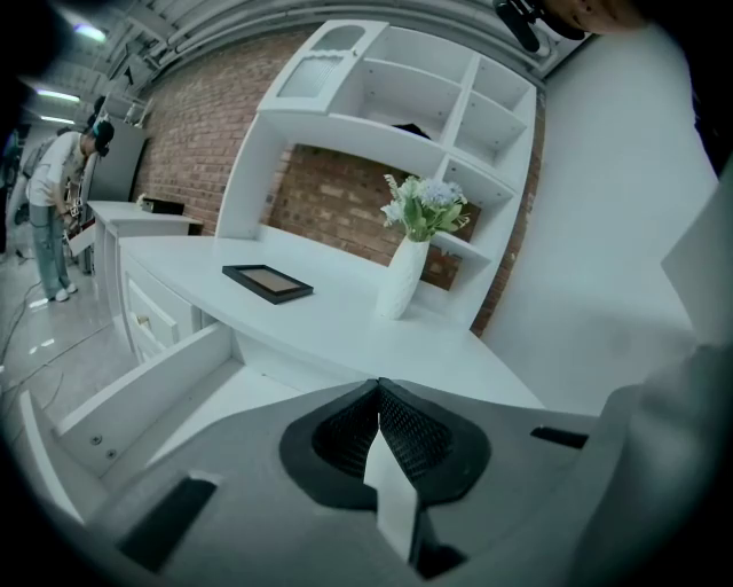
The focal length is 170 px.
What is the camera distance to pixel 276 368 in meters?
0.251

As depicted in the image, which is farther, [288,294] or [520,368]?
[520,368]

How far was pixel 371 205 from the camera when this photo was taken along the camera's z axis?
0.734m

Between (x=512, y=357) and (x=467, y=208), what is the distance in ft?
2.307

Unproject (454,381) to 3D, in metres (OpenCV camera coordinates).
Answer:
(0.122, 0.129, 0.224)

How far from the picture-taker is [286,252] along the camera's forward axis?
67.9 cm

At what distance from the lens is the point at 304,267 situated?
53.6cm

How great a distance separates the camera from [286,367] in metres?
0.248

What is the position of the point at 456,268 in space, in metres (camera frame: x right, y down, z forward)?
(0.412, -0.118, 0.779)

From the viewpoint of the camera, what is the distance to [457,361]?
0.941 ft

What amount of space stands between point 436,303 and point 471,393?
0.554 metres

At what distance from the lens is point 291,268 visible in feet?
1.554

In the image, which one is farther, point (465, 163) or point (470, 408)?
point (465, 163)

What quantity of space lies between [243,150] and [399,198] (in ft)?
2.067

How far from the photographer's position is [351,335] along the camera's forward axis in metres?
0.254

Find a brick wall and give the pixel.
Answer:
(205,126)

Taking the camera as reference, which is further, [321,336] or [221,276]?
[221,276]

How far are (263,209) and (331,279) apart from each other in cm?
62.0
